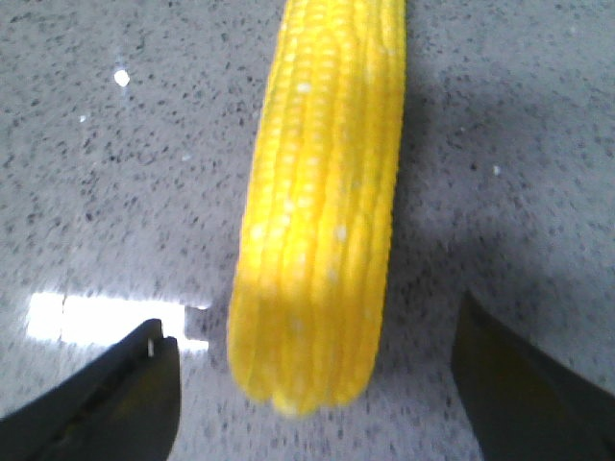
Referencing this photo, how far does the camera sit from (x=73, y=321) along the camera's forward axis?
0.184 meters

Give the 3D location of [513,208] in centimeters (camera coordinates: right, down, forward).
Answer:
(8.3, -0.4, 18.9)

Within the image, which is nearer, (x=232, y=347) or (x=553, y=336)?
(x=232, y=347)

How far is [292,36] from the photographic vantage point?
0.501 feet

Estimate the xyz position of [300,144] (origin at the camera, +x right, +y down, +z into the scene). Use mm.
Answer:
(-1, -23, 144)

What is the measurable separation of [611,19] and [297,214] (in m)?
0.159

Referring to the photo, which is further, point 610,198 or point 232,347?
point 610,198

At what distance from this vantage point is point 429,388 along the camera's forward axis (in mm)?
185

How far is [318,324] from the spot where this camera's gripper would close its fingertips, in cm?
2.2

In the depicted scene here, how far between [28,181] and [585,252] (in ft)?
0.723

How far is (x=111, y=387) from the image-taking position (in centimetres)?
8.4

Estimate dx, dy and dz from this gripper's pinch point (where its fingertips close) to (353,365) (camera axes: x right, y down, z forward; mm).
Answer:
(12, 13, 28)

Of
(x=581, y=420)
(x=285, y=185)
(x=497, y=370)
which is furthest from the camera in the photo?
(x=285, y=185)

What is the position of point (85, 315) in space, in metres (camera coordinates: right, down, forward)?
(-0.085, 0.037, 0.184)

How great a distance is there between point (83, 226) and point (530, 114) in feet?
0.599

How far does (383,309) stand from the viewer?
0.612ft

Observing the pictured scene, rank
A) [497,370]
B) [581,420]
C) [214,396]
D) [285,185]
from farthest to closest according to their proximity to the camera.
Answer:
[214,396], [285,185], [497,370], [581,420]

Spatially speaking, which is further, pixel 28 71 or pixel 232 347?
pixel 28 71

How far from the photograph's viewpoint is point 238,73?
190 mm

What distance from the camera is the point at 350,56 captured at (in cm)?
14.7

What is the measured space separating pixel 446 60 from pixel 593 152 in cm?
6.9

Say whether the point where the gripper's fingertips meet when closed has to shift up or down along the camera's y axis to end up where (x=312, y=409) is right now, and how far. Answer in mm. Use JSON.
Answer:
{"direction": "down", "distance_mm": 26}

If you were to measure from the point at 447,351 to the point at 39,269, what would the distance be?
162 mm

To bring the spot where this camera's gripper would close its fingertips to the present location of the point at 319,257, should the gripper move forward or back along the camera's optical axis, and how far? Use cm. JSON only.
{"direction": "forward", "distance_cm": 2.3}

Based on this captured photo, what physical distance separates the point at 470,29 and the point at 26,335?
212 millimetres

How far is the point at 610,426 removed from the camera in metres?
0.067

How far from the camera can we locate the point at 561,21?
0.193 meters
